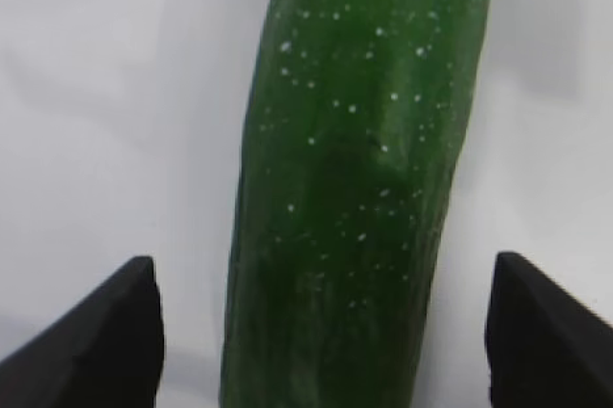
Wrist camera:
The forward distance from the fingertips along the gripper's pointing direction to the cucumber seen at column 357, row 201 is 6 mm.
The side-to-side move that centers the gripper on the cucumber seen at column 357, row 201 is 7 mm to the right.
